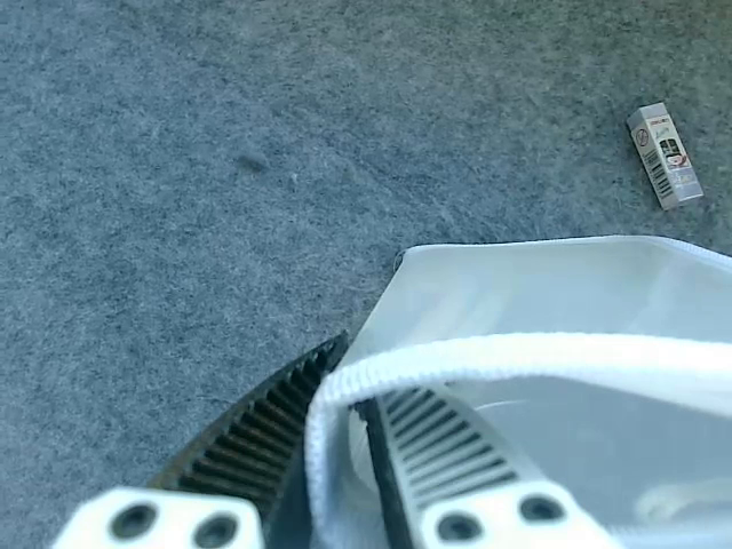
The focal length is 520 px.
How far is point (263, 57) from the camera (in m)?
0.312
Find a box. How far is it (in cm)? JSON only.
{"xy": [663, 157], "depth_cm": 28.5}
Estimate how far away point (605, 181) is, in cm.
29.5
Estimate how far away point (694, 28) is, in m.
0.321
